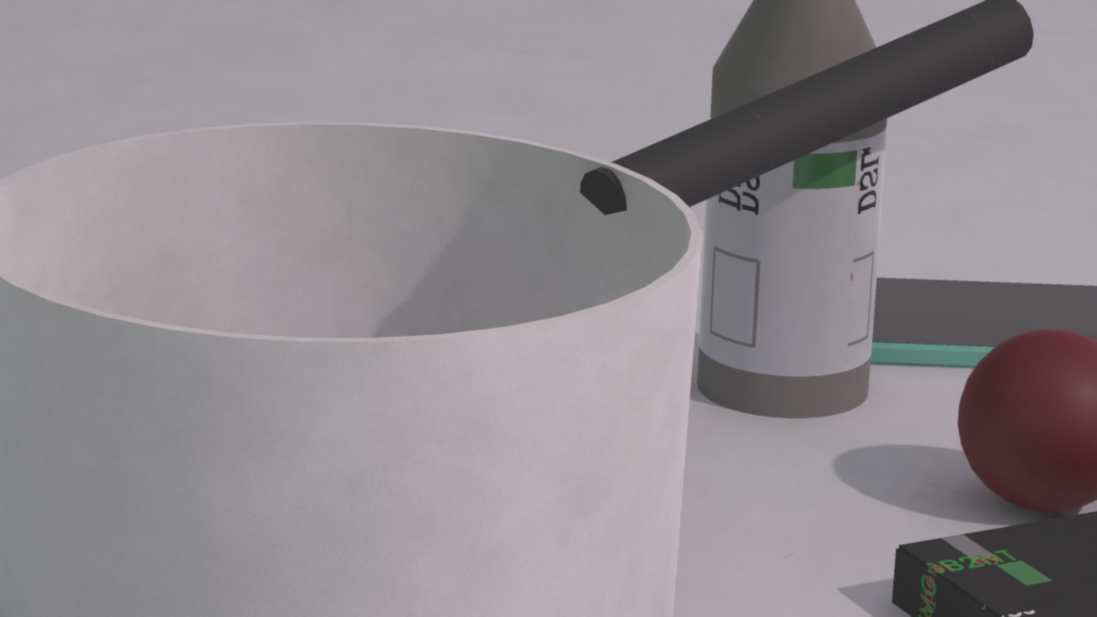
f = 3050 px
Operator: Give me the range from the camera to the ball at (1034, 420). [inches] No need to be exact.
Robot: 36 inches.
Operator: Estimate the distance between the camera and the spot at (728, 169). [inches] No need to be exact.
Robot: 36 inches.
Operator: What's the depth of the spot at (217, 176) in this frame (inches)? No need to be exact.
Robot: 36 inches.
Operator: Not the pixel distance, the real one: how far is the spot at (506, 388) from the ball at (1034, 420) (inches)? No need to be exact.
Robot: 9 inches.
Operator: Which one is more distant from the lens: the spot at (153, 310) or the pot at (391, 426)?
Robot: The spot at (153, 310).
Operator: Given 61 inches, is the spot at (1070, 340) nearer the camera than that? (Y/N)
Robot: Y.
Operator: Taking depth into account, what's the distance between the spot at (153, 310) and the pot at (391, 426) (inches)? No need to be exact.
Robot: 8 inches.
